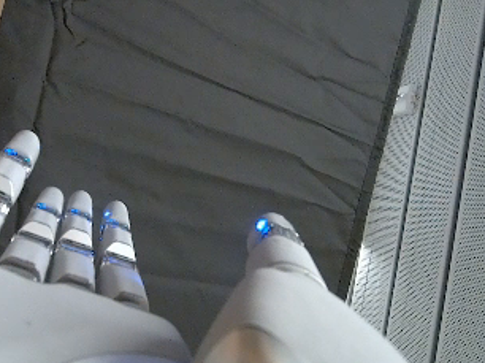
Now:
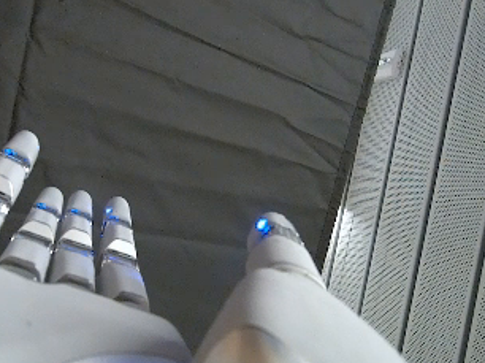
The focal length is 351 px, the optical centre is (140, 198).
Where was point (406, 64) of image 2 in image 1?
[421, 98]
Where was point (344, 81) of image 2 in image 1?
[360, 121]
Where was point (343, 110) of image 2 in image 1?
[359, 149]
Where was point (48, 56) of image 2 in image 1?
[63, 99]
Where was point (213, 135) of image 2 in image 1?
[227, 175]
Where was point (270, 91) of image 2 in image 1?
[284, 131]
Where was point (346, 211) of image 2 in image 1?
[363, 247]
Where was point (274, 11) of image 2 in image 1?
[288, 53]
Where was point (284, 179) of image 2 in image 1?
[300, 220]
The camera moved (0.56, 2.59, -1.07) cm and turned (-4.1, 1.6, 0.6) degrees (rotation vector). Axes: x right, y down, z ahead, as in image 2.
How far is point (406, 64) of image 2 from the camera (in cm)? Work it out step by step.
Match in image 1: (421, 98)
Lens distortion: small, but non-square pixels can throw off triangulation
Depth by eye ≈ 154.7 cm
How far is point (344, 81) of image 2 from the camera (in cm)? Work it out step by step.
Match in image 1: (360, 121)
Lens distortion: small, but non-square pixels can throw off triangulation
Depth by eye ≈ 82.5 cm
